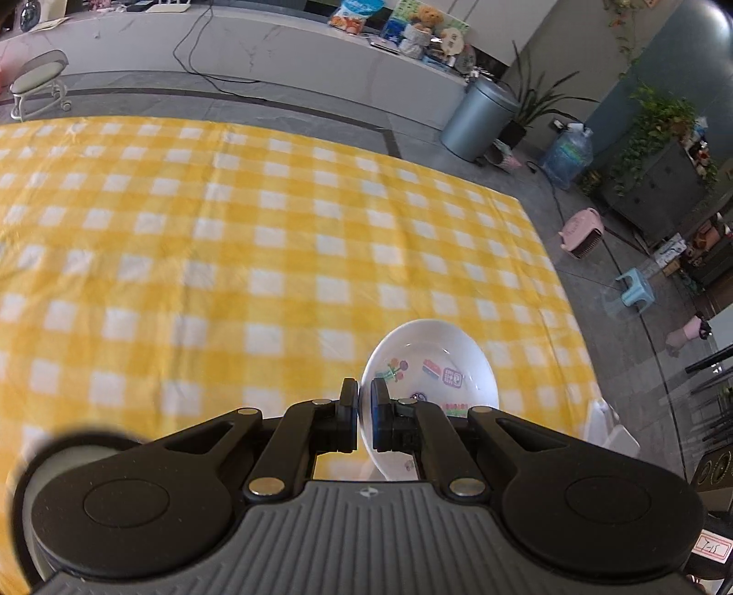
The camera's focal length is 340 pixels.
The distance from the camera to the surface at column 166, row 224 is 284 mm.
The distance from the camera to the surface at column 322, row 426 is 100 mm.
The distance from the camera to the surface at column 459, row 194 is 510 mm.
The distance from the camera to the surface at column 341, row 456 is 243 mm.
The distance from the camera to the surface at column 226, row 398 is 232 mm.
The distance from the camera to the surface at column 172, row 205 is 297 mm.
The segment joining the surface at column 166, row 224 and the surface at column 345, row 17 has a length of 1538 mm.
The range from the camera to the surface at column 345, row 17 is 1162 mm.
